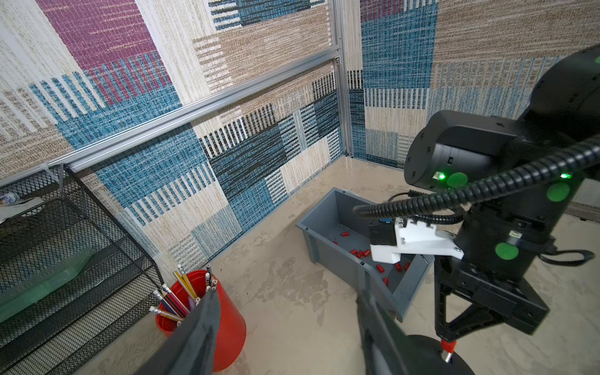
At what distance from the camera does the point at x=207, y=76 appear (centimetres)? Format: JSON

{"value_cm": 50.3}

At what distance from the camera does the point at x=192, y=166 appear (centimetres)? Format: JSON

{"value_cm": 54.6}

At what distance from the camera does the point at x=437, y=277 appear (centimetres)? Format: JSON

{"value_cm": 22.9}

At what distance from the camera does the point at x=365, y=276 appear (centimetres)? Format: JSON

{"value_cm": 38.4}

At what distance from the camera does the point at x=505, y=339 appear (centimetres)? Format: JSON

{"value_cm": 33.9}

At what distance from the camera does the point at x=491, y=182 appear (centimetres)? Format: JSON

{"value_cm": 12.5}

